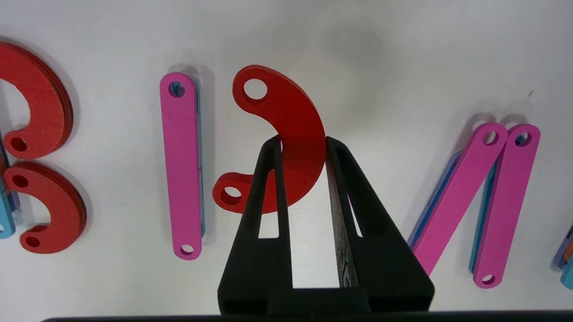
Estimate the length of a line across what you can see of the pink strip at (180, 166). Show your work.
Real size ≈ 2.1 cm
Edge pixels: (166, 167), (199, 165)
Size in pixels = sqrt((199 - 166)^2 + (167 - 165)^2) = 33 px
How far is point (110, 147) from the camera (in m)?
0.190
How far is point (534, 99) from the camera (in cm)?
17.5
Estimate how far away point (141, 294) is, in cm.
23.8
